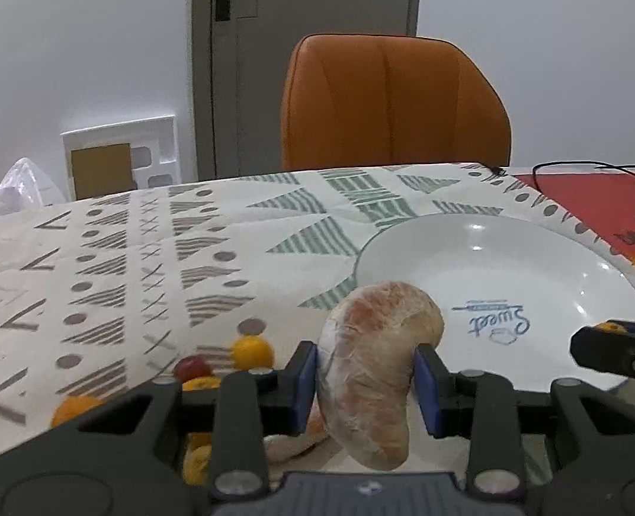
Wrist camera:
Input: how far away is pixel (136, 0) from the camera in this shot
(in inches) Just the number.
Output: 50.6
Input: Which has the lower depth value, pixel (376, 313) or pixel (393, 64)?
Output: pixel (376, 313)
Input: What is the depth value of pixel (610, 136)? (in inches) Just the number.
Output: 33.6
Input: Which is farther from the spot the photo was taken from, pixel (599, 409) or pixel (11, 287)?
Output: pixel (11, 287)
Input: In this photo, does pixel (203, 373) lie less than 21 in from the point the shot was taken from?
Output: Yes.
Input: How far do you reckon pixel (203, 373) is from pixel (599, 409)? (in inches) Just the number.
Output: 8.0
